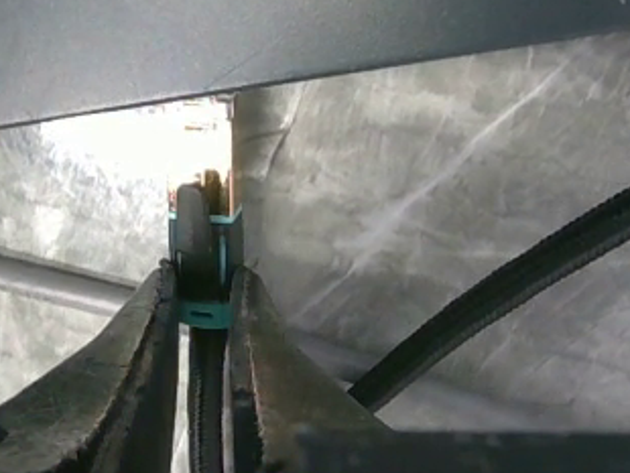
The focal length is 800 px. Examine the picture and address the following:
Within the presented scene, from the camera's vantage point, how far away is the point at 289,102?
0.462 ft

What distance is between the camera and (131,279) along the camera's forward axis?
0.524 ft

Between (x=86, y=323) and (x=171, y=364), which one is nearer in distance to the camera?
(x=171, y=364)

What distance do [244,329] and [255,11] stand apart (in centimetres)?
4.5

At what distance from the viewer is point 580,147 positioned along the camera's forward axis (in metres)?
0.136

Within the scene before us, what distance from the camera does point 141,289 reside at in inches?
5.19

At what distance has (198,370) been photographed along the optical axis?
15.3 centimetres

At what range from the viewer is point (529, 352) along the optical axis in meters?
0.151

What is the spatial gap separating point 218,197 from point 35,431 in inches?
2.84

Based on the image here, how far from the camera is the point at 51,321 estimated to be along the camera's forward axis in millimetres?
167

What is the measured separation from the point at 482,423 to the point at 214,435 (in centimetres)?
5.2

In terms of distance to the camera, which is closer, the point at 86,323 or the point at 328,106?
the point at 328,106

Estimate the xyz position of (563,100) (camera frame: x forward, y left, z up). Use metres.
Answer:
(0.133, -0.040, 0.022)

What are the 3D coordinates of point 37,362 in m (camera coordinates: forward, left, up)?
(0.171, 0.061, -0.028)

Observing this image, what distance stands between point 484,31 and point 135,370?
0.063m

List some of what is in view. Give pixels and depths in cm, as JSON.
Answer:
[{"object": "plug", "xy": [206, 232], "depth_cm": 14.2}]

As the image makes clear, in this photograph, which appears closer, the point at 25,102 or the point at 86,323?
the point at 25,102

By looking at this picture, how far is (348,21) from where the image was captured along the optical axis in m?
0.111
